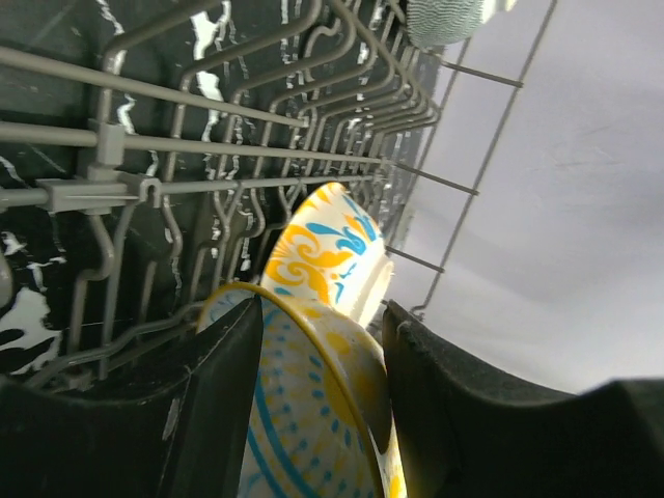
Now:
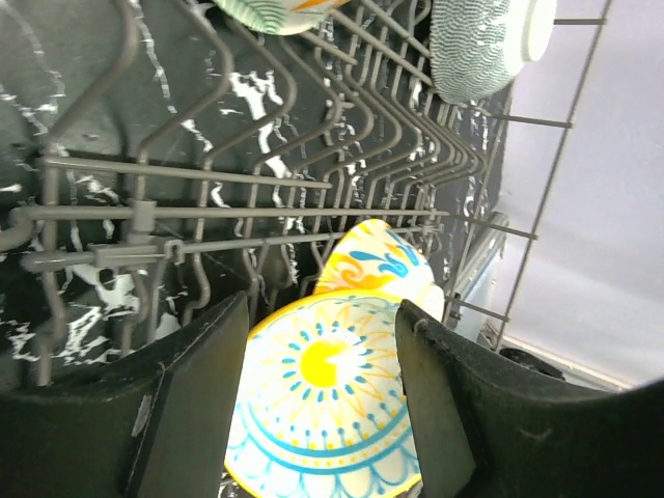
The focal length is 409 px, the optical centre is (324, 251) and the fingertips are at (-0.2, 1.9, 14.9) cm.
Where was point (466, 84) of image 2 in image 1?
[439, 27]
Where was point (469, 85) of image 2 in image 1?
[442, 28]
